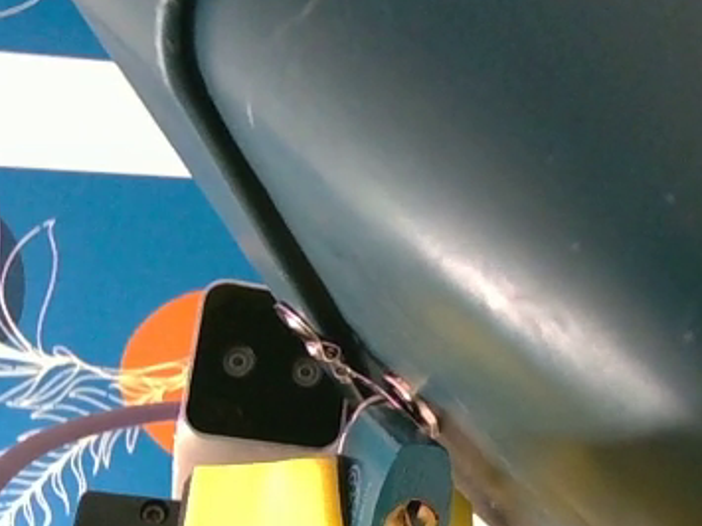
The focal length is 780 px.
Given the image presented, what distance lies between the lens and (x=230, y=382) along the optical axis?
0.674 ft

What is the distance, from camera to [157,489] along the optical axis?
72.3 centimetres

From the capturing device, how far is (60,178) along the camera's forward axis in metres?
0.767

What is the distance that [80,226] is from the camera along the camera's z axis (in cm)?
76.0

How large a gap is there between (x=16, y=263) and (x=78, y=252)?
0.054 m

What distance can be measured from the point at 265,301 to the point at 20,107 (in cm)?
64.8

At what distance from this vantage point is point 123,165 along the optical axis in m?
0.773

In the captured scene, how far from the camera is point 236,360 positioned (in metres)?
0.207

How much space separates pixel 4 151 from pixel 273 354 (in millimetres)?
644

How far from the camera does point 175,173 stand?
0.774 metres

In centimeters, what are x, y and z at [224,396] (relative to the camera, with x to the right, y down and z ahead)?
(-3.2, 3.5, 20.4)

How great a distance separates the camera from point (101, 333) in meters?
0.745

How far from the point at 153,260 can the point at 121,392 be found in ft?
0.414

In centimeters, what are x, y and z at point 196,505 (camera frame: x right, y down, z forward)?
(-2.5, 4.0, 12.9)

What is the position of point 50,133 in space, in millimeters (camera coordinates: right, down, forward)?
(-276, -118, 774)

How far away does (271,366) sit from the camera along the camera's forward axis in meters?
0.208
